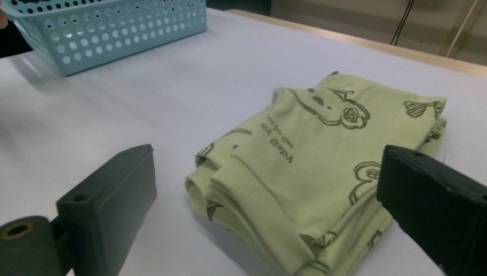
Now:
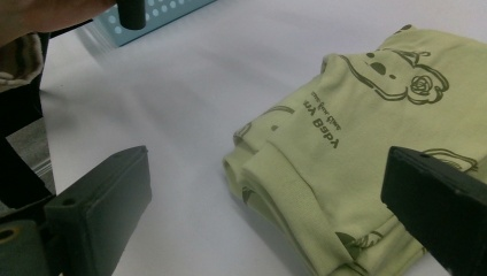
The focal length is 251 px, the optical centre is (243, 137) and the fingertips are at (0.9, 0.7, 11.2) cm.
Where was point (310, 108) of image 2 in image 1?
[267, 129]
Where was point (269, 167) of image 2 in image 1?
[236, 176]
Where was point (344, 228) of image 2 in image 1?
[304, 230]
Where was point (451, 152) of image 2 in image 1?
[379, 164]
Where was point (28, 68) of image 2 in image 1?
out of view
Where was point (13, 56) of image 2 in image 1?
out of view
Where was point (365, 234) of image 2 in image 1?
[323, 234]
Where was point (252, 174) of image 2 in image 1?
[220, 184]
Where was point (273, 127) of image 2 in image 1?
[235, 146]
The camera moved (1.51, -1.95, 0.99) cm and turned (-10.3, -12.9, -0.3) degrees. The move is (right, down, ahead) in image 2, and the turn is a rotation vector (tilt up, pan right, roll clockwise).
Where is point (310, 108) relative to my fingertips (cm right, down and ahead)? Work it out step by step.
Same point in image 1: (267, 129)
Lens distortion: small
With the camera's turn undone = (267, 129) rotated by (10.3, 12.9, 0.3) degrees = (328, 82)
Disparity in y = 82 - 108 = -26 px
Pixels from centre = 82 - 137 = -55 px
Depth = (focal length · move down - pixels from centre · move ahead) / disparity = (251 · (-1.95) - (-55) · 0.99) / (-26) = (-489.45 - (-54.45)) / (-26) = -435 / (-26) = 16.7 cm
Right of the camera = (x - centre x) · depth / focal length = (310 - 243) · 16.7 / 251 = 4.5 cm
Down from the camera = (y - centre y) · depth / focal length = (108 - 137) · 16.7 / 251 = -1.9 cm
Offset = (right, down, depth) - fingertips = (4.5, -1.9, 16.7) - (0.9, 0.7, 11.2) = (3.6, -2.6, 5.5) cm
Would the fingertips close on that exact spot? no
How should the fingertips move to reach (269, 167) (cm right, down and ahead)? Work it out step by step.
Same point in image 1: (236, 176)
Lens distortion: small
With the camera's turn undone = (236, 176) rotated by (10.3, 12.9, 0.3) degrees = (293, 131)
Disparity in y = 131 - 167 = -36 px
Pixels from centre = 131 - 137 = -6 px
Depth = (focal length · move down - pixels from centre · move ahead) / disparity = (251 · (-1.95) - (-6) · 0.99) / (-36) = (-489.45 - (-5.94)) / (-36) = -483.51 / (-36) = 13.4 cm
Right of the camera = (x - centre x) · depth / focal length = (269 - 243) · 13.4 / 251 = 1.4 cm
Down from the camera = (y - centre y) · depth / focal length = (167 - 137) · 13.4 / 251 = 1.6 cm
Offset = (right, down, depth) - fingertips = (1.4, 1.6, 13.4) - (0.9, 0.7, 11.2) = (0.5, 0.9, 2.2) cm
Would the fingertips close on that exact spot? no
